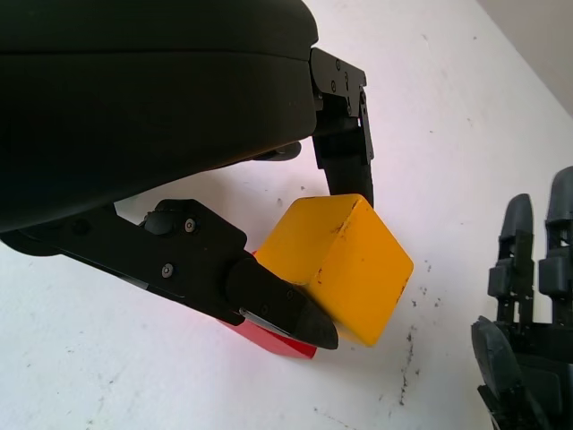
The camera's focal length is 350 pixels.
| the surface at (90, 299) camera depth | 7.8 in |
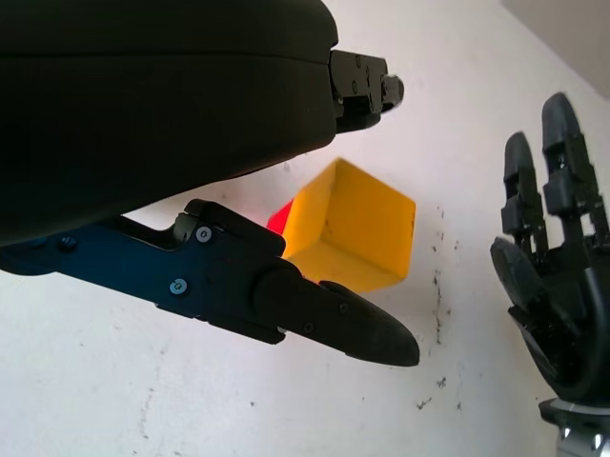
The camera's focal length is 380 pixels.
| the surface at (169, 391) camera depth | 8.3 in |
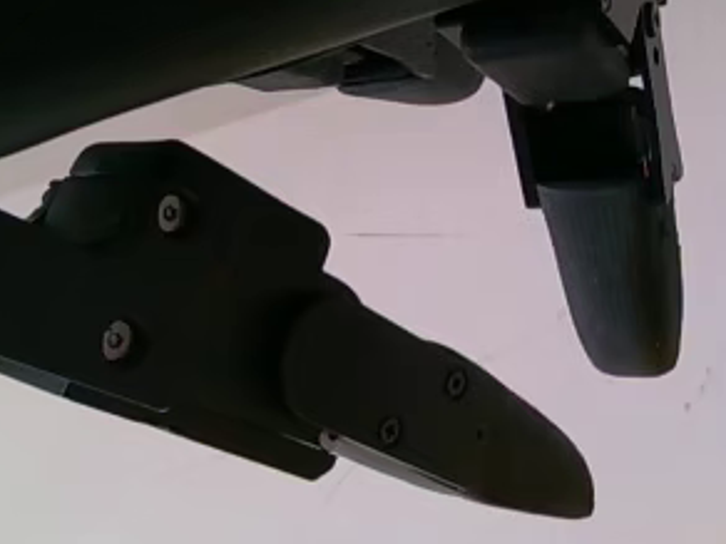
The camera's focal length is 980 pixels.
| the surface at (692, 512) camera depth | 10.0 in |
